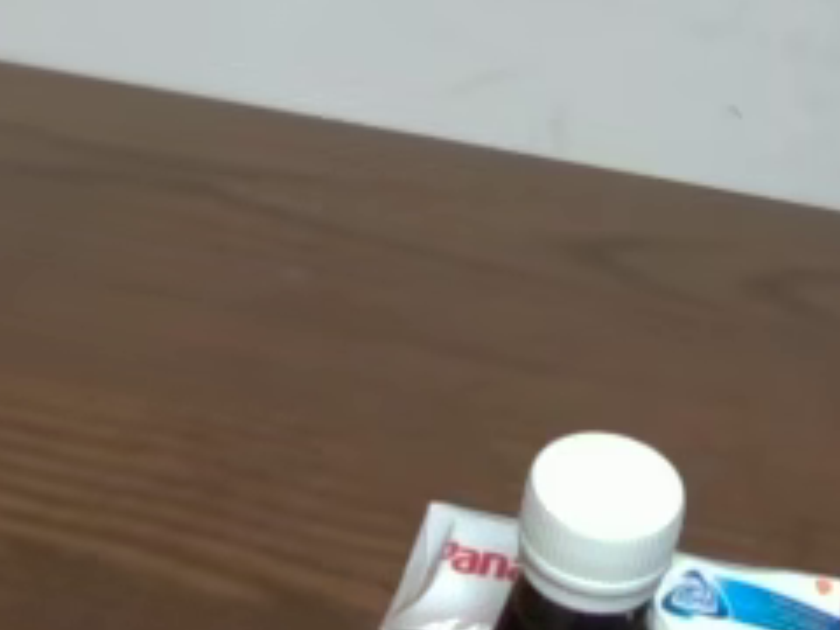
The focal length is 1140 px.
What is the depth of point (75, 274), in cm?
46.0
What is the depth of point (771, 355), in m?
0.479
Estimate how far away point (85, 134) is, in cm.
57.1
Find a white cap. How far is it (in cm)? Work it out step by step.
Location: (603, 498)
Edge pixels: (579, 606), (621, 436)
Apparent size = sqrt((621 - 579)**2 + (606 - 436)**2) = 175 px
Actual size ~ 3.4 cm
Distance from the camera = focal length * actual size / apparent size = 1140 * 3.4 / 175 = 22.1 cm
